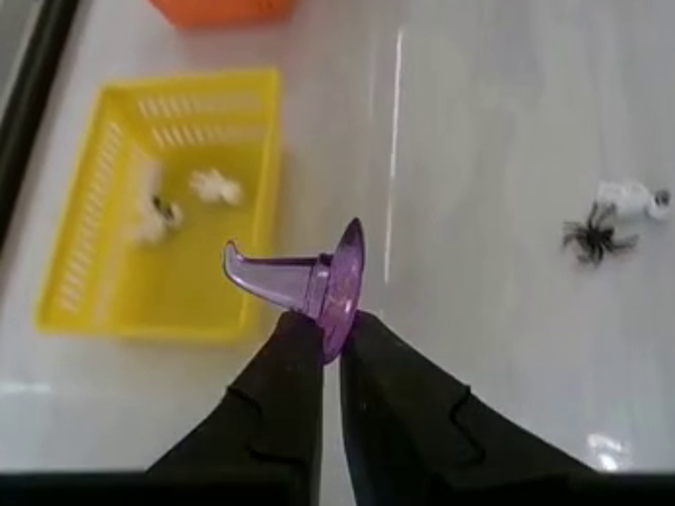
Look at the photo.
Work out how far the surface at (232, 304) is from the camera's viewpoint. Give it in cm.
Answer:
I'd say 34.4 centimeters.
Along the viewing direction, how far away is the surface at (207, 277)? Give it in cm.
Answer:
It's roughly 35.4 centimeters from the lens.
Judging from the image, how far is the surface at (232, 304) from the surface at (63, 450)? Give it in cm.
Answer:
Just about 12.1 centimeters.
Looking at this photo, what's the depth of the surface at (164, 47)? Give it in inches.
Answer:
17.3 inches or so.
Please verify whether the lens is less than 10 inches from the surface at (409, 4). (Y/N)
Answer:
N
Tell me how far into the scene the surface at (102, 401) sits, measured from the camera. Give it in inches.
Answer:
Its depth is about 13.4 inches.
